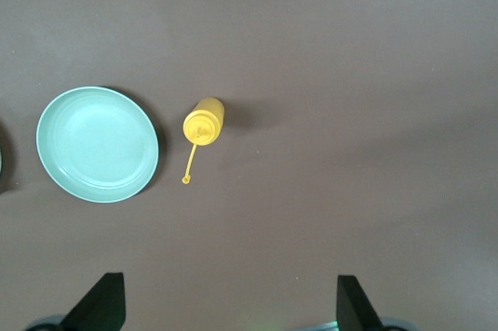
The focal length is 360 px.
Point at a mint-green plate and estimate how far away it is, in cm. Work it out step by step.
Pixel: (98, 144)
Endpoints: (53, 100), (141, 189)
Size in pixels = √((141 - 53)² + (189 - 100)²) = 125 px
Actual size ≈ 20.0 cm
Depth = focal length × actual size / size in pixels = 360 × 20.0 / 125 = 57.6 cm
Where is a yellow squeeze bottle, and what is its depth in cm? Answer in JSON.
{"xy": [203, 124], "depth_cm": 45.7}
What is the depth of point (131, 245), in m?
0.673
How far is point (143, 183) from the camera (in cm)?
60.8
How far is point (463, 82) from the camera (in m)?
0.597
